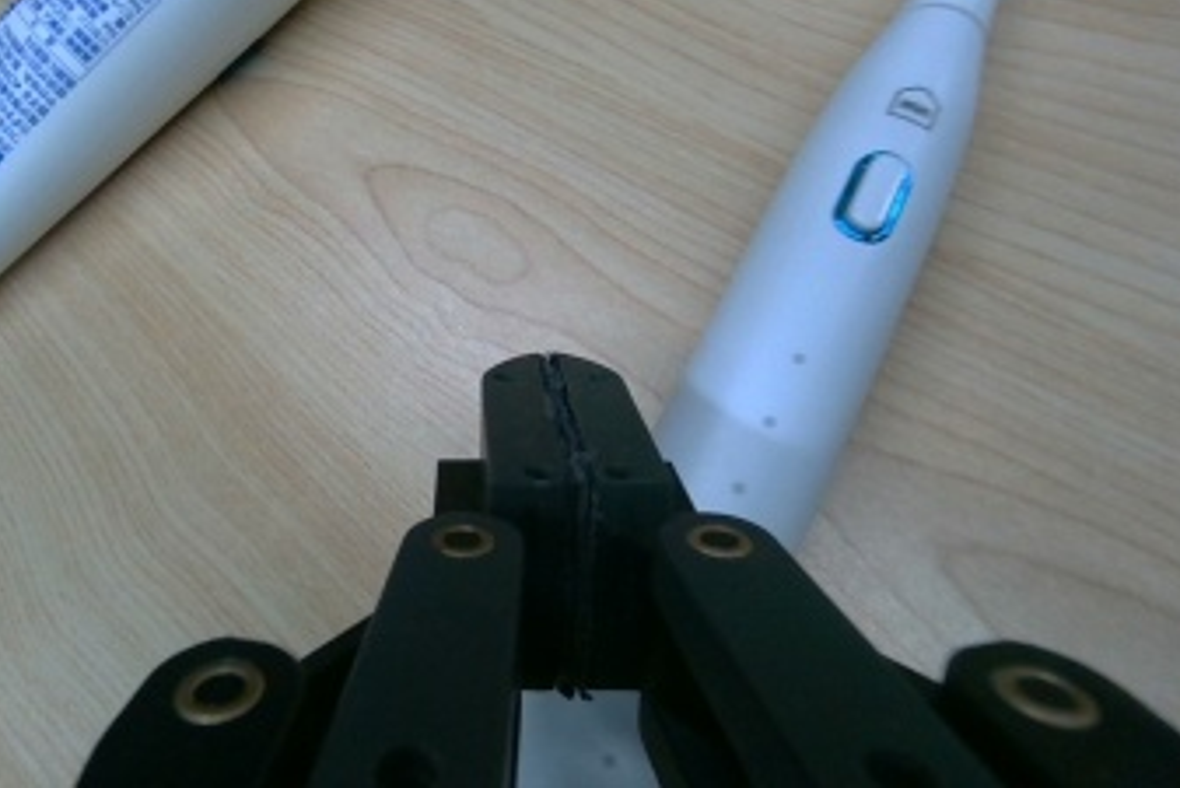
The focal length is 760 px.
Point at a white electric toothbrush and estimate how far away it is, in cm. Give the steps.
Pixel: (779, 376)
Endpoints: (779, 195), (923, 259)
Apparent size = sqrt((923 - 779)^2 + (259 - 195)^2) = 158 px
Physical size ≈ 2.5 cm
Depth = focal length * physical size / apparent size = 760 * 2.5 / 158 = 12.0 cm
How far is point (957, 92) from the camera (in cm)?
13.0
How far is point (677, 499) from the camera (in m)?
0.077
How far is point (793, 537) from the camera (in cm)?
11.3
